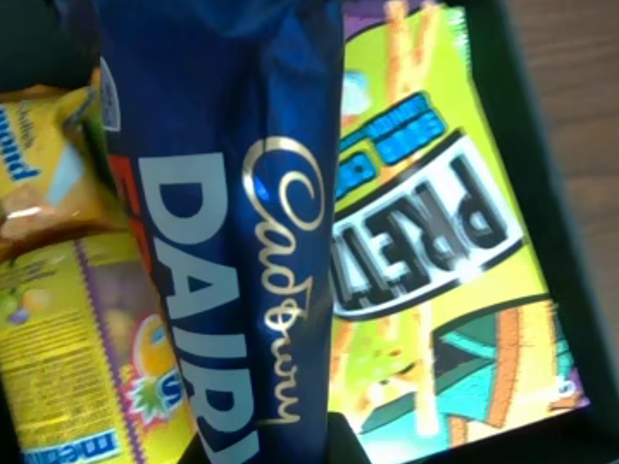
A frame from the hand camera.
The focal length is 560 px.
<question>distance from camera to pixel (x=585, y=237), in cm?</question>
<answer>27.1 cm</answer>
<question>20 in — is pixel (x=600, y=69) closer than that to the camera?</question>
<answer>Yep</answer>
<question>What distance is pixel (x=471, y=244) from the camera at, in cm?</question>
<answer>16.5 cm</answer>
